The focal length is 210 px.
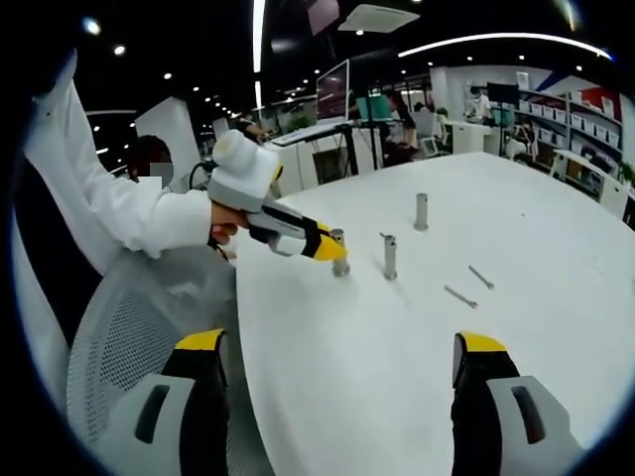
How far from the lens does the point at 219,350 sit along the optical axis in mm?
85

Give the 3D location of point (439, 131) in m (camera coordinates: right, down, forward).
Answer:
(1.730, -1.794, 2.719)

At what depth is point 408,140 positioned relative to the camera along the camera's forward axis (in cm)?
206.6

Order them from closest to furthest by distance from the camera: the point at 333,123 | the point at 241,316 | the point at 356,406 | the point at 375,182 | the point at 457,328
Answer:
the point at 356,406 < the point at 457,328 < the point at 241,316 < the point at 375,182 < the point at 333,123

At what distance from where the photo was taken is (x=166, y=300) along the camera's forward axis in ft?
0.628

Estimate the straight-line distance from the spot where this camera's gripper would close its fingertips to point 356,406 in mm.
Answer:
89

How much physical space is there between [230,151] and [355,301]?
219 mm

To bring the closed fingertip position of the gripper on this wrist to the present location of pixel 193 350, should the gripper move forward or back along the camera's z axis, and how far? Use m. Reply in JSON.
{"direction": "back", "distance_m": 0.049}

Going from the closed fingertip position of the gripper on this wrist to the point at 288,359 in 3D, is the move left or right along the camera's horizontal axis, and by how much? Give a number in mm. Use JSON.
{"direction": "left", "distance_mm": 50}

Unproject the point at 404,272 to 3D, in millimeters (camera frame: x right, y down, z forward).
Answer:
(102, 40, 280)

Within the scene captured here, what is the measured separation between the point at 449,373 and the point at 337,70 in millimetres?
885

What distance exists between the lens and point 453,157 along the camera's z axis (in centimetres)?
76.1

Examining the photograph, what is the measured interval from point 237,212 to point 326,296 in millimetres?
153

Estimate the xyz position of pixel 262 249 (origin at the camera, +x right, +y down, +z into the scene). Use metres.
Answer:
(-0.134, 0.012, 0.400)

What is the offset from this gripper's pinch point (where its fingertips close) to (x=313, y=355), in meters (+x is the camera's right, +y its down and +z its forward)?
(-0.023, 0.057, 0.076)

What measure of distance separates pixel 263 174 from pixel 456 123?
3.699 metres

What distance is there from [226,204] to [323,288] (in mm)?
166

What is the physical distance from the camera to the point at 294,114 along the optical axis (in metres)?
4.305

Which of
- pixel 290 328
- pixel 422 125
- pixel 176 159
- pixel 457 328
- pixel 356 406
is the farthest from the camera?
pixel 176 159

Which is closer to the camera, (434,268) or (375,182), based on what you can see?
(434,268)

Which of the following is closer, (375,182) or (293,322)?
(293,322)

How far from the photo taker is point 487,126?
104.12 inches

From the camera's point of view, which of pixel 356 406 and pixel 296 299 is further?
pixel 296 299

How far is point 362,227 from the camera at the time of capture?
0.397 metres

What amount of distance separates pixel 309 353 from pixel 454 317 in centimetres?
16.8

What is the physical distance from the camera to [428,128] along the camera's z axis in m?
2.552

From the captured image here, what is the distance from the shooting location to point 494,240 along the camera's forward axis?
0.289m
